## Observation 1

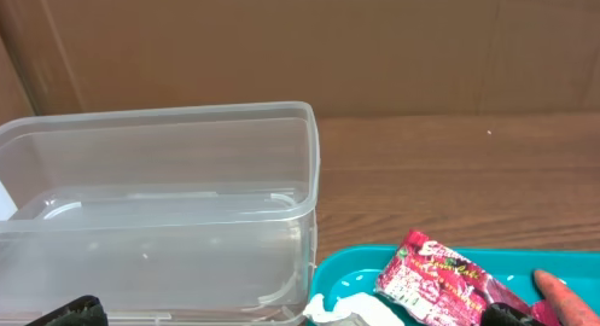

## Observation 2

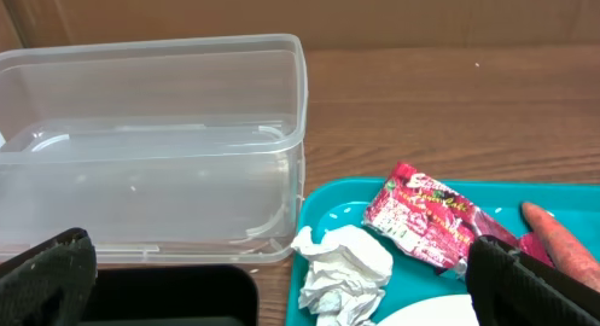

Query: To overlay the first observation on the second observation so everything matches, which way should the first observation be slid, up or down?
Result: Up
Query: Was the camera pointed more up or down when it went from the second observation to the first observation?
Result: Up
